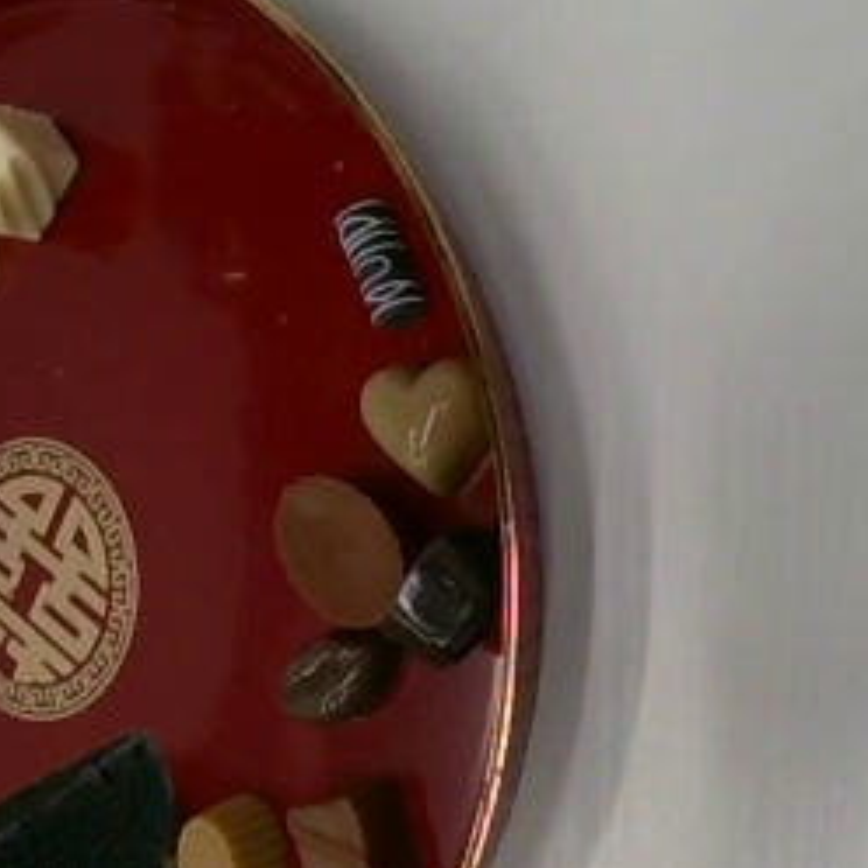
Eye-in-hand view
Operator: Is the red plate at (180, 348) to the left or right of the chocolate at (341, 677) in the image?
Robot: left
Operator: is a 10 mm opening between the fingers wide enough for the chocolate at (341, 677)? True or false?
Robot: false
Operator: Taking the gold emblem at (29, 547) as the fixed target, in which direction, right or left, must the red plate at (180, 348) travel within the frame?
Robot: left
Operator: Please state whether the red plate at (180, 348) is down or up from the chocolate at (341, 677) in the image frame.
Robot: up
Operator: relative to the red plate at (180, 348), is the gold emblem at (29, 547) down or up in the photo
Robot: down
